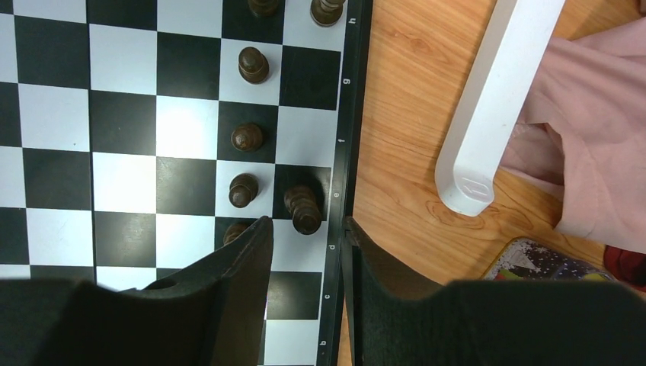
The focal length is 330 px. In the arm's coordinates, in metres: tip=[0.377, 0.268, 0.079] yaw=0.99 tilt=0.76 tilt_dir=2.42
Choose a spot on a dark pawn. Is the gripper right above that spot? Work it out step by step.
Dark pawn: at (302, 206)
Spot straight below the gripper: (306, 224)
Error right in the image ≈ -0.001 m
Error up in the image ≈ 0.007 m
Image right, in the arm's axes = (cos(yaw), sin(yaw)) = (cos(0.99), sin(0.99)) = (0.549, 0.836)
Image up, in the arm's axes = (-sin(yaw), cos(yaw)) = (-0.836, 0.549)
Move = error right · image right + error up · image up = -0.001 · (0.549, 0.836) + 0.007 · (-0.836, 0.549) = (-0.006, 0.003) m
New position = tip + move = (0.377, 0.268) + (-0.006, 0.003) = (0.371, 0.271) m
Length of the move = √((-0.006)² + 0.003²) = 0.007 m
Lined up (within 0.02 m)? 0.007 < 0.02, so yes
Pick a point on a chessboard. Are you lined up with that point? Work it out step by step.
Chessboard: at (131, 98)
Spot straight below the gripper: (306, 224)
Error right in the image ≈ -0.087 m
Error up in the image ≈ 0.059 m
Image right, in the arm's axes = (cos(yaw), sin(yaw)) = (cos(0.99), sin(0.99)) = (0.549, 0.836)
Image up, in the arm's axes = (-sin(yaw), cos(yaw)) = (-0.836, 0.549)
Move = error right · image right + error up · image up = -0.087 · (0.549, 0.836) + 0.059 · (-0.836, 0.549) = (-0.097, -0.040) m
New position = tip + move = (0.377, 0.268) + (-0.097, -0.040) = (0.280, 0.228) m
Length of the move = √((-0.097)² + (-0.040)²) = 0.105 m
Lined up (within 0.02 m)? 0.105 ≥ 0.02, so no
